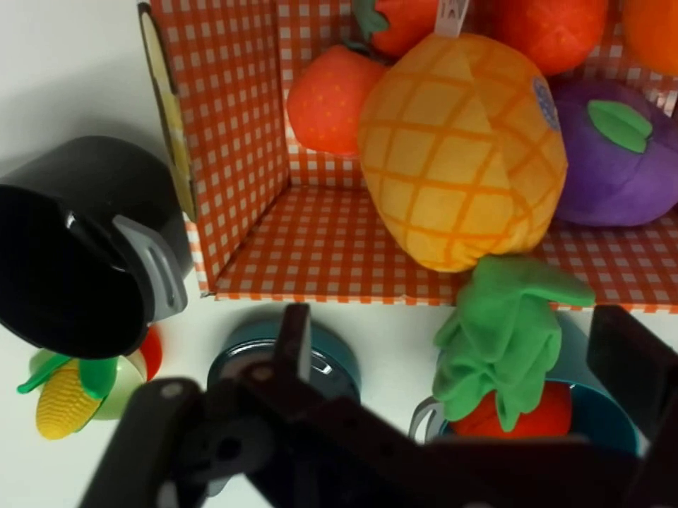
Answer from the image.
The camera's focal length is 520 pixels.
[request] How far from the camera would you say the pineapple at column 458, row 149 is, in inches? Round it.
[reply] Maybe 7 inches.
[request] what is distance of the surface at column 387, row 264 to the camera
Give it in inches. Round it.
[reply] Maybe 10 inches.
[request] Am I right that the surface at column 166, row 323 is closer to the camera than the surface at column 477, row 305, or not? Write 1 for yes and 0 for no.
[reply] 0
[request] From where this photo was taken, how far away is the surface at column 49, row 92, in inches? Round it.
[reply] 13 inches from the camera.
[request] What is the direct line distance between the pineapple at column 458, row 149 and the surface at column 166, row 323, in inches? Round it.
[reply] I'd say 11 inches.
